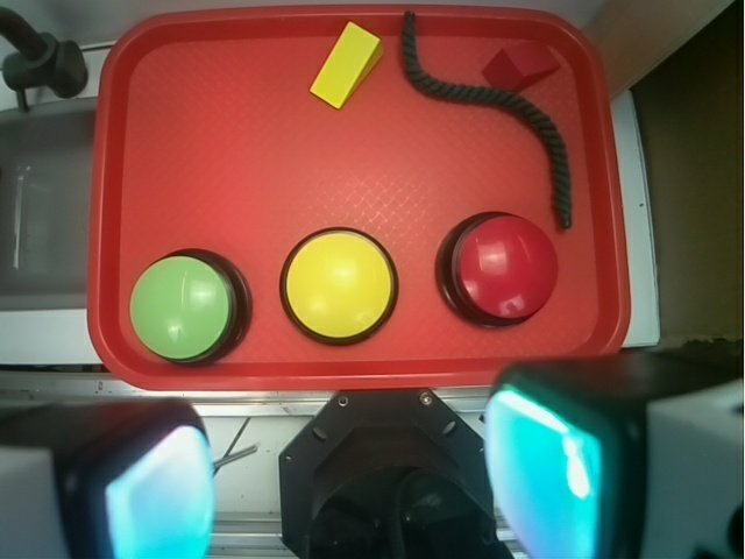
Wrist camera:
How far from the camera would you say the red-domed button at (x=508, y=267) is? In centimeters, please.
About 26.3 cm.
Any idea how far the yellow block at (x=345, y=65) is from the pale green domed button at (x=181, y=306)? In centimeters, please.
About 21.8 cm.
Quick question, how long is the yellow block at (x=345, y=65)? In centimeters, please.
Around 6.1 cm, longest side.
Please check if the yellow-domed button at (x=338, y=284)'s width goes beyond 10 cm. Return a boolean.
false
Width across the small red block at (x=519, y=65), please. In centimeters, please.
It measures about 3.7 cm.
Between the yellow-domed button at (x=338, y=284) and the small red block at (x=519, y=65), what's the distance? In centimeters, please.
That's roughly 22.7 cm.
